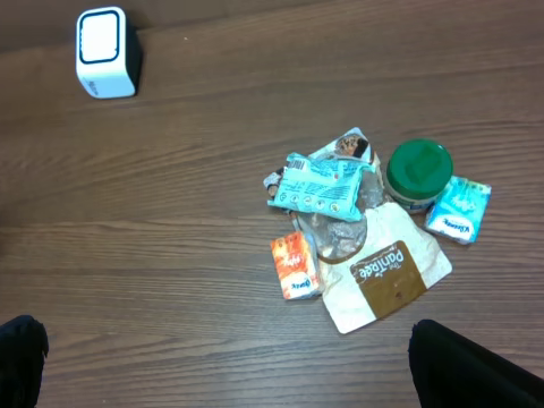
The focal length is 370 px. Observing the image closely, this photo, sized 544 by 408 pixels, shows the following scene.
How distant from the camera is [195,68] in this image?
613mm

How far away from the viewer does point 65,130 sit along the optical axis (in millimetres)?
608

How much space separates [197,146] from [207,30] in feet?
0.761

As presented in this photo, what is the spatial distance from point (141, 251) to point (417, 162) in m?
0.378

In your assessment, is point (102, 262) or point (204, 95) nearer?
point (102, 262)

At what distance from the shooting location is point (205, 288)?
1.596 ft

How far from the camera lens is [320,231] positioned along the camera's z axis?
18.34 inches

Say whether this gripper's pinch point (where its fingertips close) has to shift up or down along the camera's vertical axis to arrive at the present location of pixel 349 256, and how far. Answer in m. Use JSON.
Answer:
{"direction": "down", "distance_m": 0.027}

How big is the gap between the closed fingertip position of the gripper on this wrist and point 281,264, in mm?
366

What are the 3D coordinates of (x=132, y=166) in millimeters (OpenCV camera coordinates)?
(-223, -60, 565)

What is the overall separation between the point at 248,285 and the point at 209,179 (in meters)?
0.166

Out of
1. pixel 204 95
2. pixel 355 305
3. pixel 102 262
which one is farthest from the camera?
pixel 204 95

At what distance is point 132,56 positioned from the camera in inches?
23.19

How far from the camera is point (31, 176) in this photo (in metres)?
0.586

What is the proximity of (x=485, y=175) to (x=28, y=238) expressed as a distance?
0.664m

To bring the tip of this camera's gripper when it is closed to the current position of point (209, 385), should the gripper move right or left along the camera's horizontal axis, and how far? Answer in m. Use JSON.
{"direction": "left", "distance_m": 0.068}

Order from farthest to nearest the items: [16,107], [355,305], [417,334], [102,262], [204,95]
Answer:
[16,107] > [204,95] > [102,262] > [355,305] > [417,334]

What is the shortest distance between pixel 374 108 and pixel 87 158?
1.499ft

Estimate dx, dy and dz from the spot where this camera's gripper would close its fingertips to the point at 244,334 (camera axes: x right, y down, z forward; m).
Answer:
(-0.026, 0.130, 0.367)

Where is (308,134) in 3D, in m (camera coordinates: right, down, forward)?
(0.052, -0.101, 0.543)

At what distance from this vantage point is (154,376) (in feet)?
1.497

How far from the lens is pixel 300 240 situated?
452mm

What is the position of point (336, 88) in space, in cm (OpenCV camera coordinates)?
(9.4, -17.3, 56.3)

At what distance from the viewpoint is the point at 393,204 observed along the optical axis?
44.2 cm

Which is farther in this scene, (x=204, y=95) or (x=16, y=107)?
(x=16, y=107)

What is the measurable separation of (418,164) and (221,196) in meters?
0.259

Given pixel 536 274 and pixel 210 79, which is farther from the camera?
pixel 210 79
